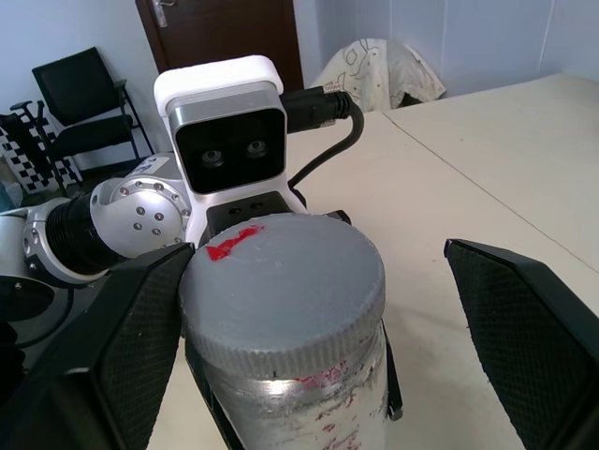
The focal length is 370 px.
* **lens-to-pixel (235,112) distance:** 13.1 cm
* **lens-to-pixel (419,58) distance:** 119.9 cm
* **lens-to-pixel (143,310) distance:** 6.8 cm
* **lens-to-pixel (243,383) distance:** 7.8 cm
* **lens-to-pixel (212,354) distance:** 7.7 cm
* **lens-to-pixel (66,285) distance:** 27.5 cm
* **d(pixel (66,285), pixel (143,310)):** 25.4 cm
